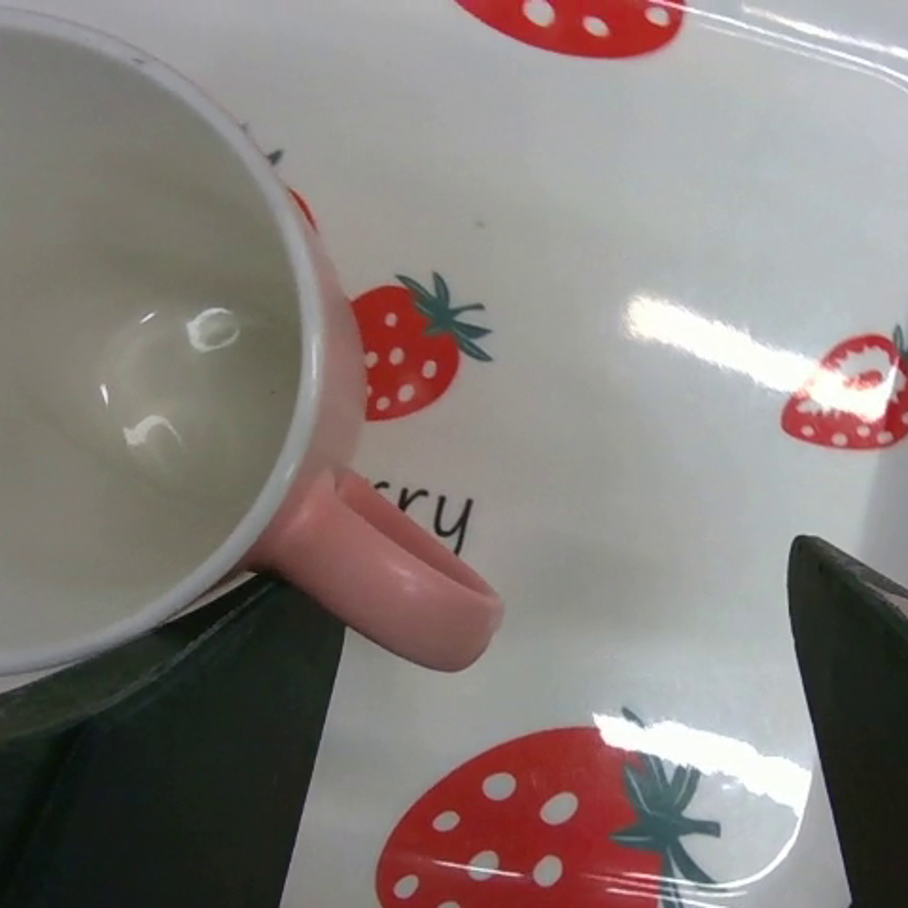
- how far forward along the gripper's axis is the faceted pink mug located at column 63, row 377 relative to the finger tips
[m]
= 0.035
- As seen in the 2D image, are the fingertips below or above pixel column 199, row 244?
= below
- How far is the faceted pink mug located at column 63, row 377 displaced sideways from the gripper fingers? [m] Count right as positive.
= -0.099
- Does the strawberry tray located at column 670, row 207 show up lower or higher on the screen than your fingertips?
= higher
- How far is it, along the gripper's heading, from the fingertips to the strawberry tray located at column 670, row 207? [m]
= 0.104
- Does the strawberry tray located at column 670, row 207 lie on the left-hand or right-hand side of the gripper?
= right
